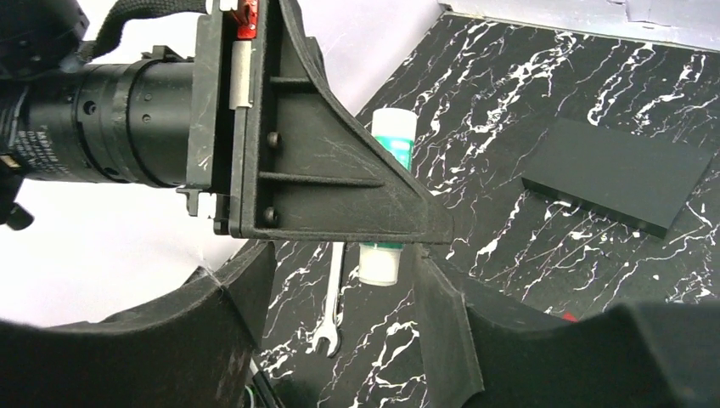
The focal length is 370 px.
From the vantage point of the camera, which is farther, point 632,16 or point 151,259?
point 151,259

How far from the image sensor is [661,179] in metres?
0.387

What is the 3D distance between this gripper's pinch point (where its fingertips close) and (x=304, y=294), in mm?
456

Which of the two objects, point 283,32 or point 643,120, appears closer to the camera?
point 283,32

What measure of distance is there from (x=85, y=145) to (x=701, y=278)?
0.496 m

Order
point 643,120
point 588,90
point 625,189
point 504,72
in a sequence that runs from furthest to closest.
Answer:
1. point 504,72
2. point 588,90
3. point 643,120
4. point 625,189

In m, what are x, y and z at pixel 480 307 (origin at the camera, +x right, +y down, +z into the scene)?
(0.026, 0.022, 0.080)

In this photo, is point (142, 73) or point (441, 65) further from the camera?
point (441, 65)

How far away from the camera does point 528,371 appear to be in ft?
0.152

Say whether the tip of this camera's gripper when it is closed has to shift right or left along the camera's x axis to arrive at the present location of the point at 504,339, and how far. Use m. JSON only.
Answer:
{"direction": "right", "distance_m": 0.026}

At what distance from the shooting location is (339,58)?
705 mm

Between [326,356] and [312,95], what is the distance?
0.442m

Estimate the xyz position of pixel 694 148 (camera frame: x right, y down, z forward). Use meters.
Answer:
(0.355, -0.063, 0.388)

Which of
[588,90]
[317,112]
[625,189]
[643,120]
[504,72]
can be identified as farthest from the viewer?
[504,72]

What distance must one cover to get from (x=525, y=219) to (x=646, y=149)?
0.150 meters

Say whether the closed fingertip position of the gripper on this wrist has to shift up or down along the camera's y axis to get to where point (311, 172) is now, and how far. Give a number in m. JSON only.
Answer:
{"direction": "up", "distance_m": 0.032}

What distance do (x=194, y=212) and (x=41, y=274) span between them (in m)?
0.631

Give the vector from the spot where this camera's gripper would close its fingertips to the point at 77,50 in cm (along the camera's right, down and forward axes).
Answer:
(-11.1, -8.4, 0.4)

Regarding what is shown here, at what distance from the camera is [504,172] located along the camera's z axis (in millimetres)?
508

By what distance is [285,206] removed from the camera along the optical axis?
0.486 ft

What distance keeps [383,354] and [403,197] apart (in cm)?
37.8

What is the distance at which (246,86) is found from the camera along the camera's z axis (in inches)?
5.48

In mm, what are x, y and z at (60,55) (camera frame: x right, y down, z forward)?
(-119, -61, 145)

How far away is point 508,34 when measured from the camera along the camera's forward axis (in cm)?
63.1

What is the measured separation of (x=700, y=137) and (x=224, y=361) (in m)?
0.538

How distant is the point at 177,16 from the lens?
0.519 meters

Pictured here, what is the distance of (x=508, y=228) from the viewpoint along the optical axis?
1.540 feet
